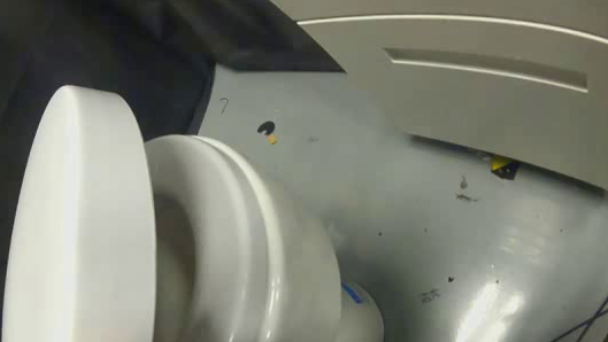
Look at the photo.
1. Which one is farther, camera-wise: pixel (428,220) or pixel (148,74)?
pixel (148,74)
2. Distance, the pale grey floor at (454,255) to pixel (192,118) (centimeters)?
around 90.8 cm
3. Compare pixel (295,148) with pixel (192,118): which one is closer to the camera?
pixel (295,148)
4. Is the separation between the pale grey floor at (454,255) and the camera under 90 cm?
yes
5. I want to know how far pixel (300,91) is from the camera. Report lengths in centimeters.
around 85.6 cm
